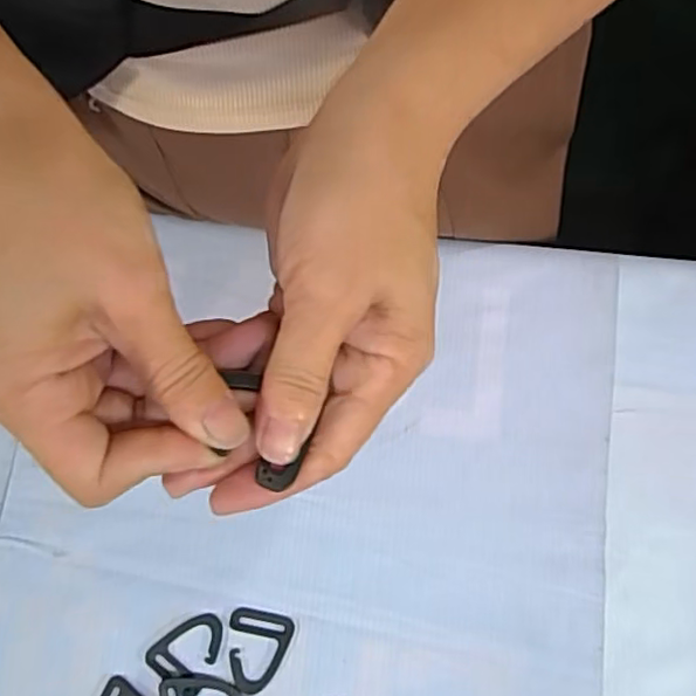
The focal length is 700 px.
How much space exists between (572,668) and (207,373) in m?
0.299

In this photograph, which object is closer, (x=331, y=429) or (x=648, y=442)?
(x=331, y=429)

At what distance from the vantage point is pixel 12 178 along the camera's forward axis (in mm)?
183

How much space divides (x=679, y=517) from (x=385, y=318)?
28.8cm

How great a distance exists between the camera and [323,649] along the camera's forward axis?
15.17 inches

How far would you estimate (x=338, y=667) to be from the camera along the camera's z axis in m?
0.383

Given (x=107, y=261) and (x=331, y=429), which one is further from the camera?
(x=331, y=429)

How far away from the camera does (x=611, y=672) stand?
386 millimetres

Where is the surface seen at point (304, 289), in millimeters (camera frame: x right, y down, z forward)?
(-13, -16, 203)

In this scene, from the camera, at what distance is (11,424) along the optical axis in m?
0.185

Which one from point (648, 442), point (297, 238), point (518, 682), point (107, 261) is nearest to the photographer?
point (107, 261)

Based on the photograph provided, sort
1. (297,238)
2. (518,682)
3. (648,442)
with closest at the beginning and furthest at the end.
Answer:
1. (297,238)
2. (518,682)
3. (648,442)

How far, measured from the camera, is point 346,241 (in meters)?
0.201

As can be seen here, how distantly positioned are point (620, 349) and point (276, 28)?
278mm

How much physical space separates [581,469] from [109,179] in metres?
0.326

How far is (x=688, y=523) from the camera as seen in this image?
0.411 metres

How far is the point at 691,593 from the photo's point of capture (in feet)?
1.301

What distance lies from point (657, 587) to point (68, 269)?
36.3 cm

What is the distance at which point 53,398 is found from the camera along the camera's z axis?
18.4cm

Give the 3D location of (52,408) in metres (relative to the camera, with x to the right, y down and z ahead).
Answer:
(-0.080, 0.017, 0.184)

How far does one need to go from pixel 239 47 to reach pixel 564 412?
274 mm

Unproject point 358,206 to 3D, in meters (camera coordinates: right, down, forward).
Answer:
(0.002, -0.040, 0.202)
